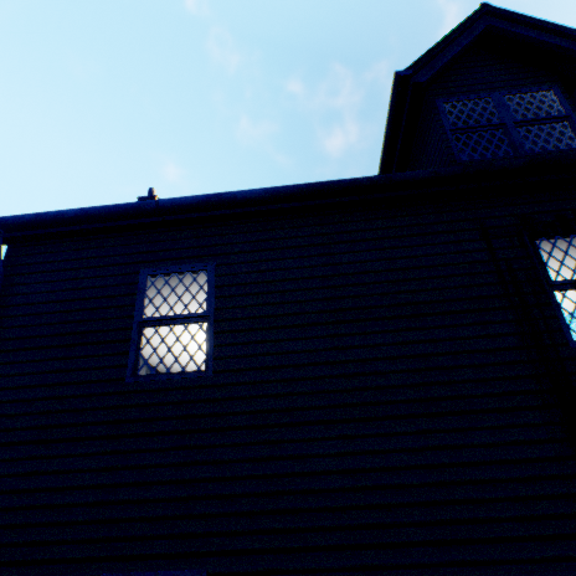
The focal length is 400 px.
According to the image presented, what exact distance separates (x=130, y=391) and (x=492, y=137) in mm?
8122

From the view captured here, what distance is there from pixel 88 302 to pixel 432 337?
14.2 ft

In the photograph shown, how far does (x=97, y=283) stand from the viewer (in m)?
5.32

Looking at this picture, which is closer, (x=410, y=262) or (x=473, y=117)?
(x=410, y=262)

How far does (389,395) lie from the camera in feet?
13.9

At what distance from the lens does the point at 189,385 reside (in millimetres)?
4475

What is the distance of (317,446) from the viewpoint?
13.2ft

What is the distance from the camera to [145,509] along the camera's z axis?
382cm

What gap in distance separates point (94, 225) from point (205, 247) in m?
1.64

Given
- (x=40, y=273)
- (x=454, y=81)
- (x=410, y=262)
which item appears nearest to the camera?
(x=410, y=262)

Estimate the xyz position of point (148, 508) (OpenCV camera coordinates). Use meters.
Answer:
(-1.42, 2.24, 3.82)

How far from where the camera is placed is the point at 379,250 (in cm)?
524

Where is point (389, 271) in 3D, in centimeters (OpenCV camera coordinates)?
(127, -19, 506)

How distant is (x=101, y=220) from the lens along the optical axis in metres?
5.49

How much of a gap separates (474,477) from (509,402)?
0.88 meters

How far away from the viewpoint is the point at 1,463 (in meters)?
4.16

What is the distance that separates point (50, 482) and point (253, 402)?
232 cm

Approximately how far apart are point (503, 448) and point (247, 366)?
9.12 ft

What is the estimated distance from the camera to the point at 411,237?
5.30 metres

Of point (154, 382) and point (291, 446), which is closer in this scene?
point (291, 446)

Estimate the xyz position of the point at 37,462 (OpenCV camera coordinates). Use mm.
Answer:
(-2743, 1917, 4140)

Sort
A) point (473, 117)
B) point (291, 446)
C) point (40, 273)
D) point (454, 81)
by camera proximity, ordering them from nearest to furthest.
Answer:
point (291, 446)
point (40, 273)
point (454, 81)
point (473, 117)

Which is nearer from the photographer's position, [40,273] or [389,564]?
[389,564]
